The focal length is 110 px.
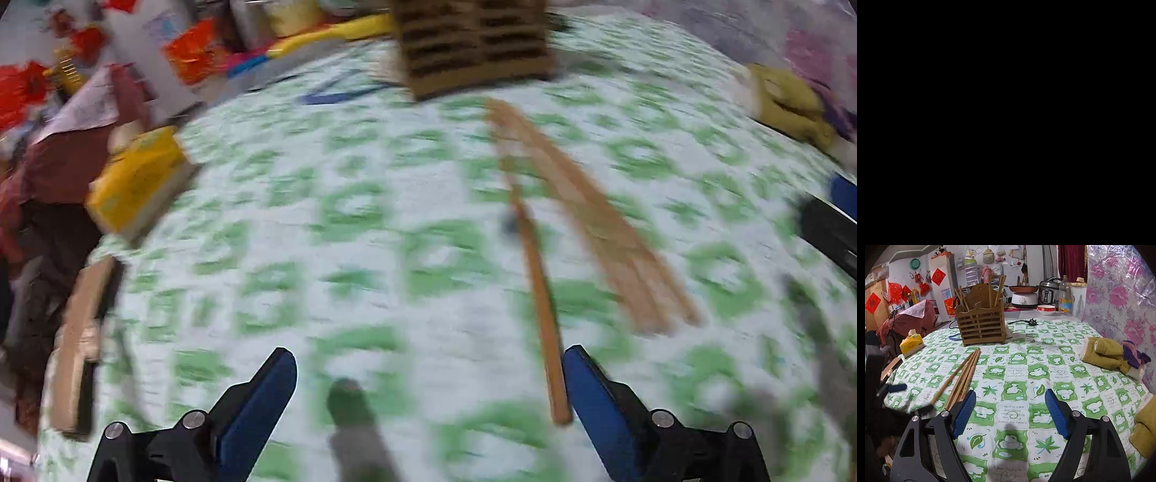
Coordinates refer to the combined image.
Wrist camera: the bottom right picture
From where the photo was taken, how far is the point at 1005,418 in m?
0.147

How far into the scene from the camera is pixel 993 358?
0.921ft

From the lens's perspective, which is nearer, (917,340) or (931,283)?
(917,340)

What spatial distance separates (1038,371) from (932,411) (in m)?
0.222

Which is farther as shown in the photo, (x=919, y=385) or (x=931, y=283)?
(x=931, y=283)

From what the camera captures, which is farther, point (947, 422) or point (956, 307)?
point (956, 307)

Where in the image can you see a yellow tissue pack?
[912,345]

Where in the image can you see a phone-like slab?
(892, 367)

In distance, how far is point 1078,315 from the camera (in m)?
0.714

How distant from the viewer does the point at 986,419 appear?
0.147 metres

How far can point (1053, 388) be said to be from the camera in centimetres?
18.4

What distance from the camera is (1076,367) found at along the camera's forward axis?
0.222 metres

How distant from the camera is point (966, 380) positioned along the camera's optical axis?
21.5cm

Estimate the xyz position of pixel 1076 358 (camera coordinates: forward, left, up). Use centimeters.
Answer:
(25.1, -16.9, 0.8)

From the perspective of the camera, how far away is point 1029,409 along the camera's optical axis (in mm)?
157

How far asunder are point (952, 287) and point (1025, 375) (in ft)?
8.690

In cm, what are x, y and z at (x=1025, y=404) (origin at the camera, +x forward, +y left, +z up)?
(16.5, -2.3, -6.7)

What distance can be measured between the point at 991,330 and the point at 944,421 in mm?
301

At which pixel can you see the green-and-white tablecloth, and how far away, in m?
(1019, 376), 0.217 m

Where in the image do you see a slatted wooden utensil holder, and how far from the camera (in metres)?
(981, 326), 0.320 metres

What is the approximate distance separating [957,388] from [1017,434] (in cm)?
14.5
